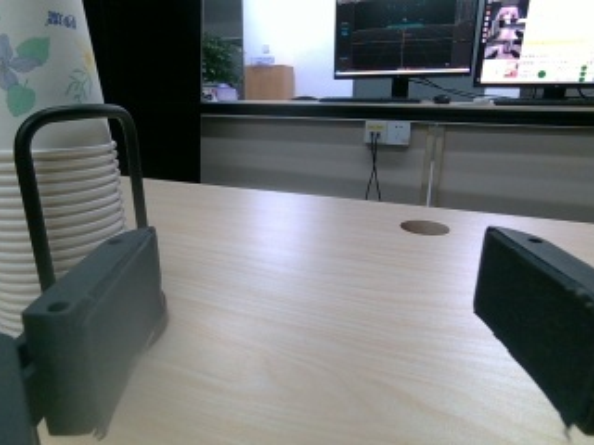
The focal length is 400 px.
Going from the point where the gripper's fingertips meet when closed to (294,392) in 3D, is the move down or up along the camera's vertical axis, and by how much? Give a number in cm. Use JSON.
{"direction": "down", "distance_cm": 7.4}

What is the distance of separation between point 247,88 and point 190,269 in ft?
12.078

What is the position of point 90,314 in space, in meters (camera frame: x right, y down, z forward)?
(-0.032, 0.014, 0.061)

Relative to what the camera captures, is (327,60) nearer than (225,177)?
No

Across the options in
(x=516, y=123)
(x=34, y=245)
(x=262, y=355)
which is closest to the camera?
(x=34, y=245)

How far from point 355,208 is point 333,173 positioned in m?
1.136

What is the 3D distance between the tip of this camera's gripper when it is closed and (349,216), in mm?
354

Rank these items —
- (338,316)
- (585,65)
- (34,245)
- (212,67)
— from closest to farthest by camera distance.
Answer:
(34,245) → (338,316) → (585,65) → (212,67)

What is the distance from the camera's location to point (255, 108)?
5.031 feet

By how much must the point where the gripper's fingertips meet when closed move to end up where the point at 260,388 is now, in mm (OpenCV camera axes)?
(-22, 73, 79)

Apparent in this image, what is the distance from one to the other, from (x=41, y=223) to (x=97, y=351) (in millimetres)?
136

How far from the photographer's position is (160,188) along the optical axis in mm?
576

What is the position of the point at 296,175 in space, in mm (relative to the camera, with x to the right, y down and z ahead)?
(-5, -194, 1661)

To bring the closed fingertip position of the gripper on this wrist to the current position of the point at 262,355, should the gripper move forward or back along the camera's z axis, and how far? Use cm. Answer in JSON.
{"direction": "forward", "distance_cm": 10.4}

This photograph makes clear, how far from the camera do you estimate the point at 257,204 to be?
49.7 centimetres

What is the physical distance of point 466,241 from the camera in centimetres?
38.4

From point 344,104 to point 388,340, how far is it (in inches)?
52.91

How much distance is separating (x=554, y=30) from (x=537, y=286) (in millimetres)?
1764

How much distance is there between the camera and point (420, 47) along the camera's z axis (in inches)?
66.14

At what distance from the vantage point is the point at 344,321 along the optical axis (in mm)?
250

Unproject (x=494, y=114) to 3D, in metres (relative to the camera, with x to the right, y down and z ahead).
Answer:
(0.642, -0.354, 1.330)

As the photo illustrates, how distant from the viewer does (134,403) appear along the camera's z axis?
0.181m

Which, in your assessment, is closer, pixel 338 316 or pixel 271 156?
pixel 338 316

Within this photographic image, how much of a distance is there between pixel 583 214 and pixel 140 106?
1535 millimetres

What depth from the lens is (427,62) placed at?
1.688 m

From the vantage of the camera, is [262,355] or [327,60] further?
[327,60]

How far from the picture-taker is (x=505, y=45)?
154.1 centimetres
